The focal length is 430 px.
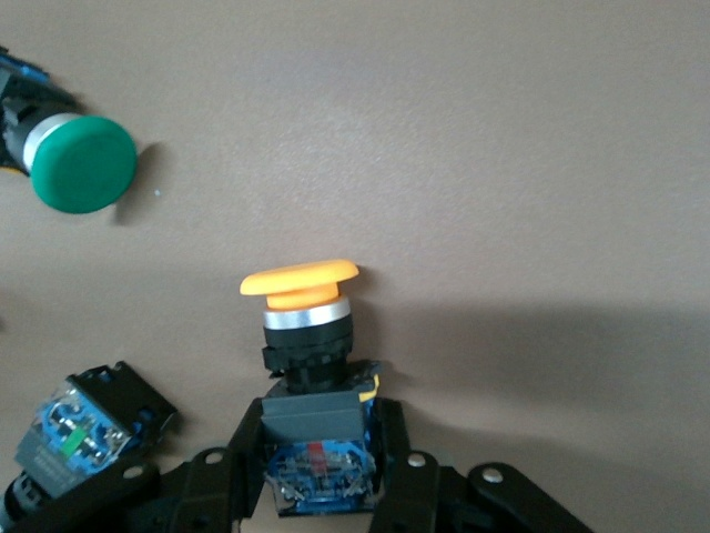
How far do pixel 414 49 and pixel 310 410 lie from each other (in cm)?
12.6

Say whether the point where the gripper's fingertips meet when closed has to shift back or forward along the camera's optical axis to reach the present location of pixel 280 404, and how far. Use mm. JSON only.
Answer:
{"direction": "back", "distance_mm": 35}

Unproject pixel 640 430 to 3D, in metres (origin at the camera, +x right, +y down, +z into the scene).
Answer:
(0.093, 0.053, 0.140)

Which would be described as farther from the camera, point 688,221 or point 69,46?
point 69,46

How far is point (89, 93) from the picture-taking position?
175 millimetres

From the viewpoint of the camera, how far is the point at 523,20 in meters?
0.14

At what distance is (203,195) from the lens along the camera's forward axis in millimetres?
167

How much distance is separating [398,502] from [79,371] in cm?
15.5

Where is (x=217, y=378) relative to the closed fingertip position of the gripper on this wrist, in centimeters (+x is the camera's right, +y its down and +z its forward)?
(-4.4, -1.7, 0.5)

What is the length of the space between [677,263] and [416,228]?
84 mm

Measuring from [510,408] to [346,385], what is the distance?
0.06 metres

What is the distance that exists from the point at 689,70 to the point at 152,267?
20.1 centimetres

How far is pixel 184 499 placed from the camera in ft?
0.32

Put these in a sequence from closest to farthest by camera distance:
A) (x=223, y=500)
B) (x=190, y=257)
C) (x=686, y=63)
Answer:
1. (x=223, y=500)
2. (x=686, y=63)
3. (x=190, y=257)

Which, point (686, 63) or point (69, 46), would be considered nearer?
point (686, 63)

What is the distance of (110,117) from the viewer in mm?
174

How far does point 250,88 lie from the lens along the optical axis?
162 mm

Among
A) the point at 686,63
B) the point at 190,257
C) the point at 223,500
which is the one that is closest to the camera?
the point at 223,500

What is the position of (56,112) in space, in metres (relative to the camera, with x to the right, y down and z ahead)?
(-0.108, -0.056, 0.152)

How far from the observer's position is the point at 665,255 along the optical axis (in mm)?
137

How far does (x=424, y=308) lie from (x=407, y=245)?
0.02 m

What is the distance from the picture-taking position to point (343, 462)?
5.05 inches

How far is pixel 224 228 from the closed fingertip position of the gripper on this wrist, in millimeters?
86

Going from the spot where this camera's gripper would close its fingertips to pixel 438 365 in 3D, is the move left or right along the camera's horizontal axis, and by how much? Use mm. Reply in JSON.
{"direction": "right", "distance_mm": 39}

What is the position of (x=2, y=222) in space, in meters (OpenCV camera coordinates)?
(-0.155, -0.020, 0.186)

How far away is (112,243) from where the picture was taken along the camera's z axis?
6.91 inches

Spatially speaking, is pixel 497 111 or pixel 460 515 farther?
pixel 497 111
